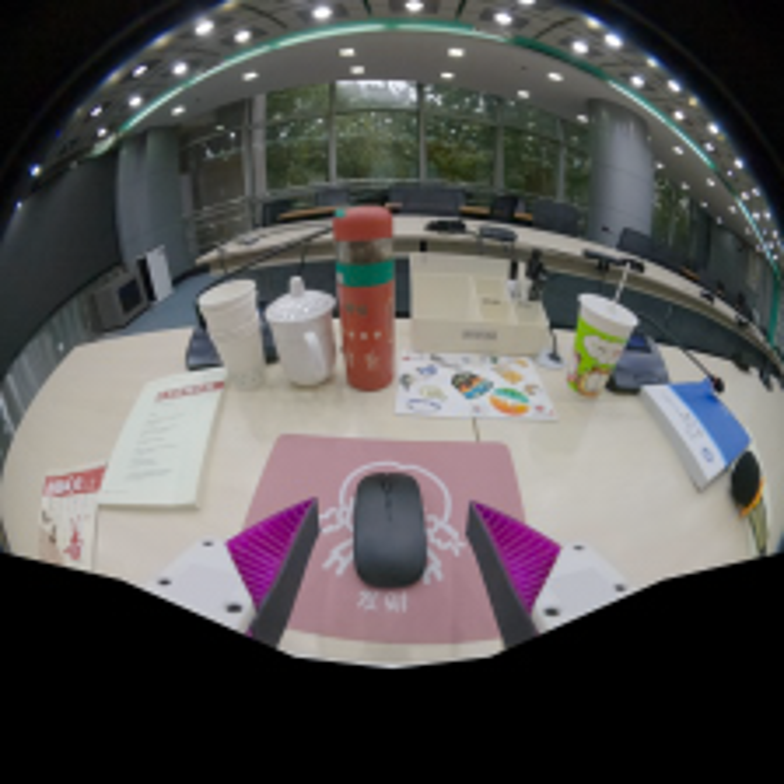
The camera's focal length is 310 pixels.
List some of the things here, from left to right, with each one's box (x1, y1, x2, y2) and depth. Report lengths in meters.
white paper booklet: [98, 368, 228, 508]; 0.291 m
white paper cup stack: [200, 280, 266, 392]; 0.325 m
pink mouse pad: [245, 434, 522, 644]; 0.192 m
white lidded mug: [266, 276, 336, 385]; 0.334 m
red thermos bottle: [332, 206, 396, 392]; 0.283 m
black computer mouse: [354, 472, 427, 588]; 0.212 m
sticker sheet: [396, 354, 556, 420]; 0.413 m
beige storage box: [410, 252, 553, 357]; 0.467 m
green paper cup: [567, 294, 637, 399]; 0.302 m

